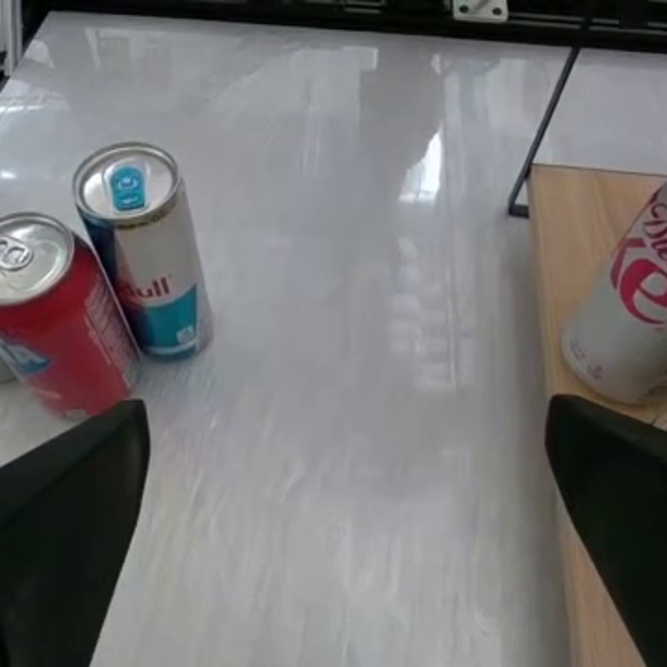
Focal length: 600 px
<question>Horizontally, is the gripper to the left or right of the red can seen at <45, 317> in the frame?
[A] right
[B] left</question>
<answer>A</answer>
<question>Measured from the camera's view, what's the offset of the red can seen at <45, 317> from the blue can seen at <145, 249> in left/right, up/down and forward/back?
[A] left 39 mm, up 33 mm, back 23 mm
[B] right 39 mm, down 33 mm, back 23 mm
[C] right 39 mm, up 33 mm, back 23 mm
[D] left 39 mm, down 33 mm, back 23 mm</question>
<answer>D</answer>
